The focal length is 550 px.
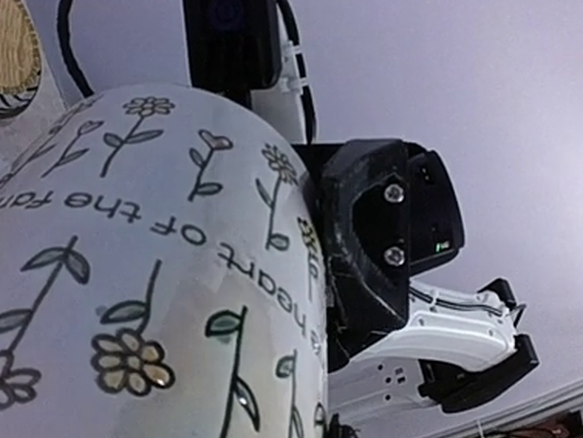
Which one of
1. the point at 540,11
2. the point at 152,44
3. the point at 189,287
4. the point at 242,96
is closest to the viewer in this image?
the point at 189,287

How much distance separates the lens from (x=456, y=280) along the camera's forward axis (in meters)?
0.770

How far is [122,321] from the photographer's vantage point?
68mm

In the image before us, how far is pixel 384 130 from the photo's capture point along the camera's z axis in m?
0.730

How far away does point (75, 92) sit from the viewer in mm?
746

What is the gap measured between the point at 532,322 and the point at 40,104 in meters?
0.765

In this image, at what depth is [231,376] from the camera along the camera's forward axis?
71 millimetres

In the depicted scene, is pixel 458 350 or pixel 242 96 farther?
pixel 458 350

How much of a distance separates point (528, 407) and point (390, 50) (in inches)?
23.66

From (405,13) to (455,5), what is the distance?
0.069 meters

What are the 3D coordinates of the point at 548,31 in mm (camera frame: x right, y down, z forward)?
(354, -250, 662)

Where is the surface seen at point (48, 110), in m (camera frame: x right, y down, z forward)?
(-0.317, -0.138, 0.655)

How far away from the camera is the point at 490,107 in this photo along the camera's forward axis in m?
0.702

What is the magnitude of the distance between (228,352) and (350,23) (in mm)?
692

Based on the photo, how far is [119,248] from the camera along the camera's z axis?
0.077 meters

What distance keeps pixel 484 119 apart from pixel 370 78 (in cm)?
16.8

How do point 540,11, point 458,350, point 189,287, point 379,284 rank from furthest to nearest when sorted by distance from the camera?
point 540,11
point 458,350
point 379,284
point 189,287

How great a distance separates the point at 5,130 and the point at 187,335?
59.1 centimetres

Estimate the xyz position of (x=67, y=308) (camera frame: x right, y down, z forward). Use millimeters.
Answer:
(-29, 12, 67)

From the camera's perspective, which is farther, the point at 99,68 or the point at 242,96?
the point at 99,68

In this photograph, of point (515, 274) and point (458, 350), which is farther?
point (515, 274)

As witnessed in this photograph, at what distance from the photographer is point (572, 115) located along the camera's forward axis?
2.252 feet

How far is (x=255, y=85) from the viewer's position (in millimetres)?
208
